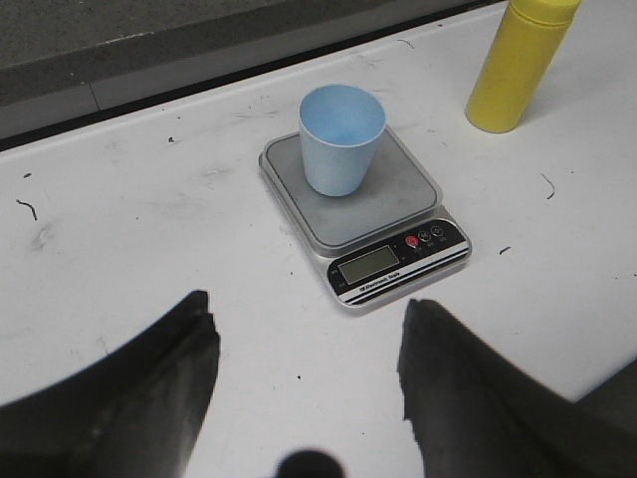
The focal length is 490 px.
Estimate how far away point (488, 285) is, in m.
0.460
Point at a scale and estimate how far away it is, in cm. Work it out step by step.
Position in the image: (381, 241)
Edge pixels: (302, 240), (425, 171)
Size in pixels = √((425 - 302)² + (240 - 171)²) = 141 px
Actual size ≈ 14.4 cm
Distance from the camera = focal length × actual size / size in pixels = 490 × 14.4 / 141 = 50.0 cm
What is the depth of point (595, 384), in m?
0.410
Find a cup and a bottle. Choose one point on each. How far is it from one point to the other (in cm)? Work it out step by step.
Cup: pixel (341, 119), depth ≈ 45.5 cm
Bottle: pixel (533, 25), depth ≈ 46.7 cm
Difference in the image plane ≈ 20.4 cm
Depth difference = 46.7 - 45.5 = 1.2 cm
Total distance = √(difference in the image plane² + depth difference²) = √(20.4² + 1.2²) = 20.4 cm
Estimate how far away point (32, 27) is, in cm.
49.0
